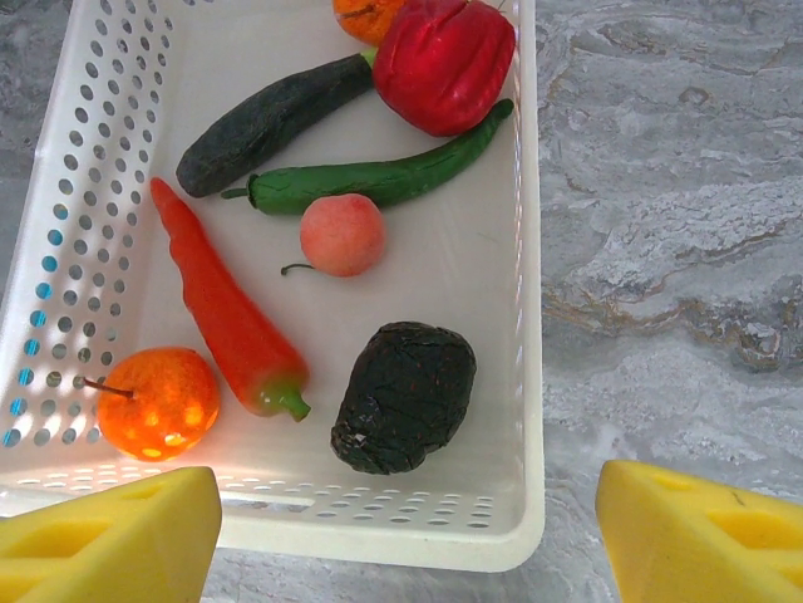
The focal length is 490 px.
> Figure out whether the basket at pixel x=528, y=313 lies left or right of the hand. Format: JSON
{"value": "right"}
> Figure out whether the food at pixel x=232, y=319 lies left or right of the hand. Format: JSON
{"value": "left"}
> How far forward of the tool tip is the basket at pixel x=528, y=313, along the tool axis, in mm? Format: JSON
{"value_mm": 91}
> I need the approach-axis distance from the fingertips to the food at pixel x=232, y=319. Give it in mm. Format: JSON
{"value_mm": 167}
